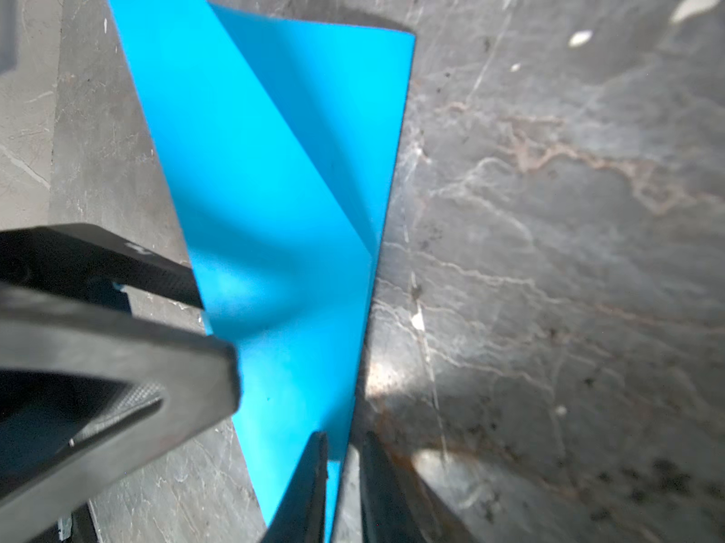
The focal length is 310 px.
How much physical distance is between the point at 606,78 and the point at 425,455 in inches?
3.67

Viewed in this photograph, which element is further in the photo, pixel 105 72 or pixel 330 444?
pixel 105 72

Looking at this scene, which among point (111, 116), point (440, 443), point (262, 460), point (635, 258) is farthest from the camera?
point (111, 116)

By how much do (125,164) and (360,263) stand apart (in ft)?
0.71

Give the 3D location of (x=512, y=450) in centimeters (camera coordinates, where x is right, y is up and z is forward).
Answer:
(3.6, -4.0, 7.5)

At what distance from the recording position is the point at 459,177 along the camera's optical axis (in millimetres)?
80

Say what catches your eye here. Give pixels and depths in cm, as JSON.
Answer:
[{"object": "blue paper plane", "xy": [286, 188], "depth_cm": 8.9}]

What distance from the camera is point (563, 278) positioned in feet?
0.23

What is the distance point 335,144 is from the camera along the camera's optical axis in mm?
90

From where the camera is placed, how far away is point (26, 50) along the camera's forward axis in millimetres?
333

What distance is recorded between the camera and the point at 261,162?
0.09 m

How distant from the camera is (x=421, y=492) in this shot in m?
0.09

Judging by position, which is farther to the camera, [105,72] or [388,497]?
[105,72]

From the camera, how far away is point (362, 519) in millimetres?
91

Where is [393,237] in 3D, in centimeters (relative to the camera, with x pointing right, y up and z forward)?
(0.9, 0.9, 9.1)

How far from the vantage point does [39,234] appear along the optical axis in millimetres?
93

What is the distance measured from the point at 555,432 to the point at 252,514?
0.13 m

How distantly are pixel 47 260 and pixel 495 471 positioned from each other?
0.481ft
